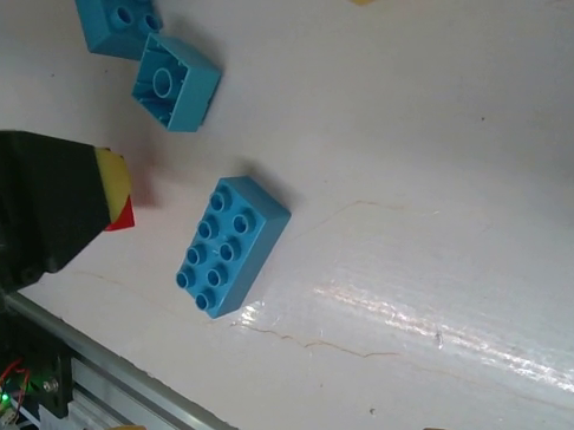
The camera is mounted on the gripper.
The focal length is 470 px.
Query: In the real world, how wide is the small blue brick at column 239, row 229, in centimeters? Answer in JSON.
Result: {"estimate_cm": 3.5}
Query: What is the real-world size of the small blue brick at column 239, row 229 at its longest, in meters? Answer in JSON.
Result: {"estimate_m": 0.065}
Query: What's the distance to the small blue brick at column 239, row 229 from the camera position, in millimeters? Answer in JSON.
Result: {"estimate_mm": 205}
